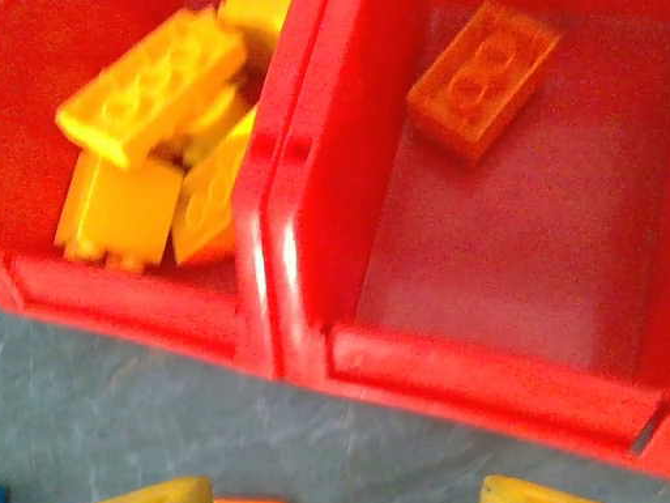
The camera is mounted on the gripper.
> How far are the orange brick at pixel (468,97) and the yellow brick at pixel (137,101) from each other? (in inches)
4.6
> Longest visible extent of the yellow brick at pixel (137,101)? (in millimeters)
69
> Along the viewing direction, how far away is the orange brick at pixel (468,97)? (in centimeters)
18.6
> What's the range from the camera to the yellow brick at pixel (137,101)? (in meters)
0.175
